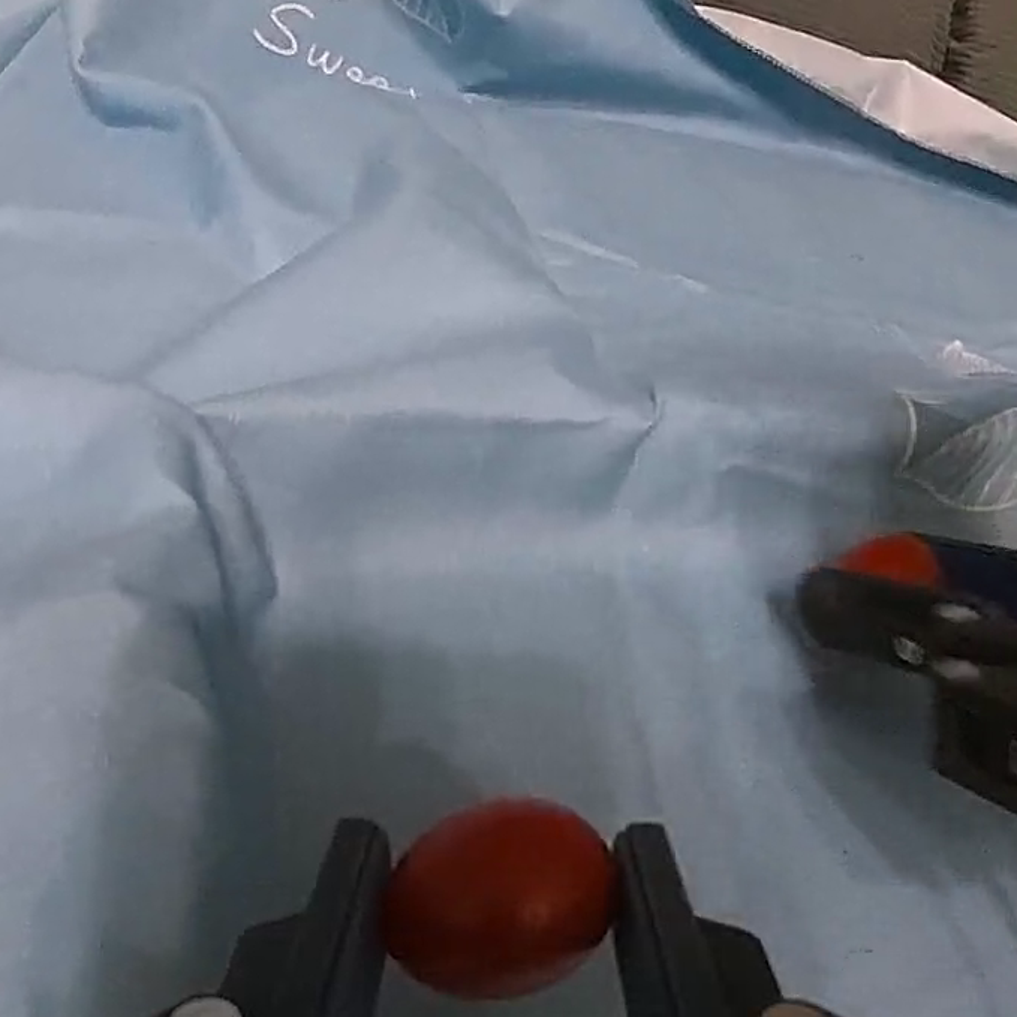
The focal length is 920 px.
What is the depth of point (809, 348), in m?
0.296
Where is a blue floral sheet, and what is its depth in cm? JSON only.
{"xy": [220, 340], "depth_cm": 20.8}
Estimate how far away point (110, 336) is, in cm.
22.2
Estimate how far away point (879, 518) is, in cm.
24.3
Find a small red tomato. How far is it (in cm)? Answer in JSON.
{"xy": [504, 894], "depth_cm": 10.4}
